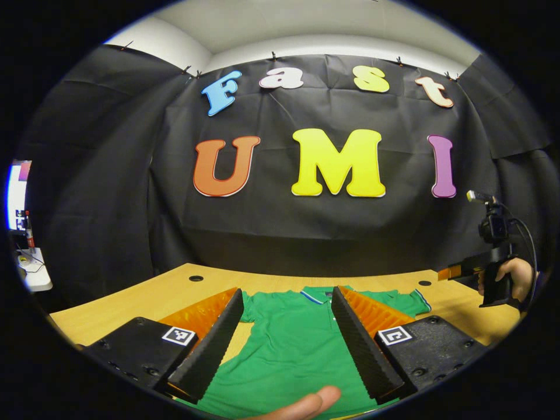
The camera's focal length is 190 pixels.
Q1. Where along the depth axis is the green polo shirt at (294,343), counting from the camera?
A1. In this image, the depth of the green polo shirt at (294,343) is roughly 0.261 meters.

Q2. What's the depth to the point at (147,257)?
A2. From the viewpoint of this photo, the point at (147,257) is 0.703 meters away.

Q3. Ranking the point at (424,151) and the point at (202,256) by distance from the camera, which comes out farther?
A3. Out of the point at (424,151) and the point at (202,256), the one further from the camera is the point at (202,256).

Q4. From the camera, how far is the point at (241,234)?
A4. Looking through the camera, the point at (241,234) is about 0.693 meters away.

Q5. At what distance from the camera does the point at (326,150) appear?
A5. From where the picture was taken, the point at (326,150) is about 0.645 meters away.

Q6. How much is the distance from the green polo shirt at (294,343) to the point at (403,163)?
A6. The straight-line distance between the green polo shirt at (294,343) and the point at (403,163) is 0.727 meters.

